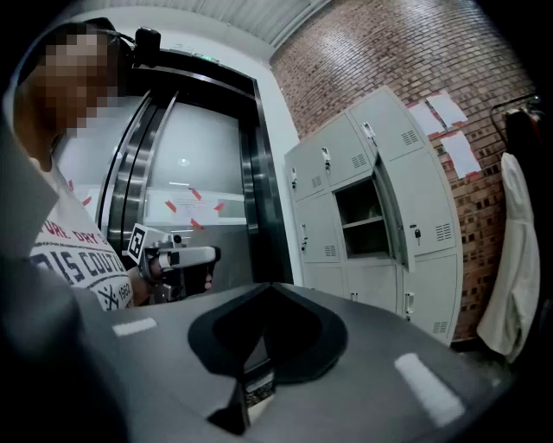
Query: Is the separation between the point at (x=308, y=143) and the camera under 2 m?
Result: yes
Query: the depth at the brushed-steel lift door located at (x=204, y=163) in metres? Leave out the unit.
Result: 0.870
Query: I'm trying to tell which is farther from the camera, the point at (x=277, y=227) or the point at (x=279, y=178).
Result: point at (x=279, y=178)
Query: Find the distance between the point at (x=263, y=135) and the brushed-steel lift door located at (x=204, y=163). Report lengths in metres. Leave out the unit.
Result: 0.552
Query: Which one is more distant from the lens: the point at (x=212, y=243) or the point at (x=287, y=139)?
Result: point at (x=287, y=139)
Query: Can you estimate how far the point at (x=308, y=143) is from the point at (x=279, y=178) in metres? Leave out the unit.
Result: 0.349
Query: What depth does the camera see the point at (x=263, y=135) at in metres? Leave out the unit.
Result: 1.014
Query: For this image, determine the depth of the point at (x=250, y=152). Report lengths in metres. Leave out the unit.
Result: 1.134
